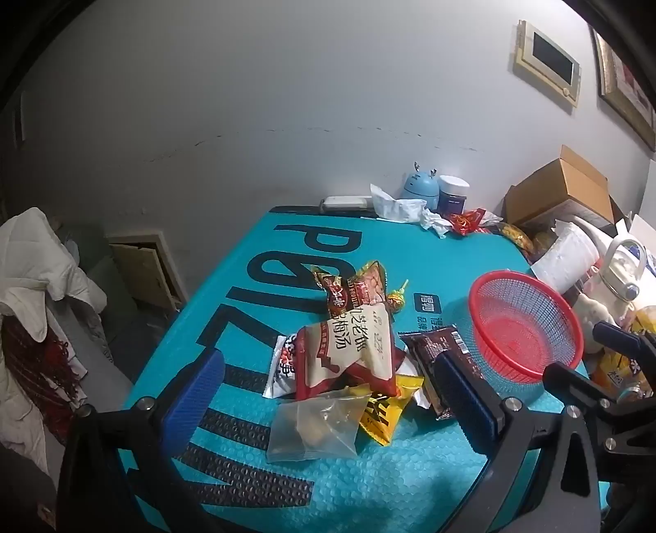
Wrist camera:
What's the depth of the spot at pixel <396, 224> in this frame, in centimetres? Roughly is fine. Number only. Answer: 51
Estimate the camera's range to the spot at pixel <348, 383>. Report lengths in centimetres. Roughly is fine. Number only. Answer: 20
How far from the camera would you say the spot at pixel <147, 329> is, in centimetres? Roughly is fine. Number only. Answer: 102
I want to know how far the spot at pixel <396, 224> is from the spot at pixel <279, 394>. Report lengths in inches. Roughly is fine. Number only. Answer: 16
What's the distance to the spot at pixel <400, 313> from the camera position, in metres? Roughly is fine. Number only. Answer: 0.32
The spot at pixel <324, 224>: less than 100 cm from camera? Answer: yes
